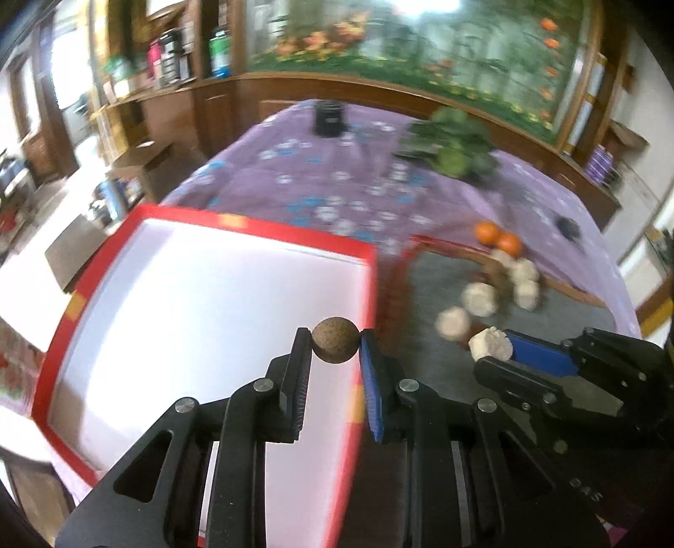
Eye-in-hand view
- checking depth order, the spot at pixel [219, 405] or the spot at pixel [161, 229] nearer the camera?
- The spot at pixel [219, 405]
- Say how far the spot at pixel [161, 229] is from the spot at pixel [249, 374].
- 188 millimetres
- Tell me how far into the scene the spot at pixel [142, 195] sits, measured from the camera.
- 1243 millimetres
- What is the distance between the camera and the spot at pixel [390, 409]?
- 71 millimetres
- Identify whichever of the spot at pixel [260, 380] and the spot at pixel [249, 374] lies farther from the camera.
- The spot at pixel [249, 374]
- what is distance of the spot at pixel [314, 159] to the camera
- 370 millimetres
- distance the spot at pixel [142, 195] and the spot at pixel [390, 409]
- 1773 millimetres
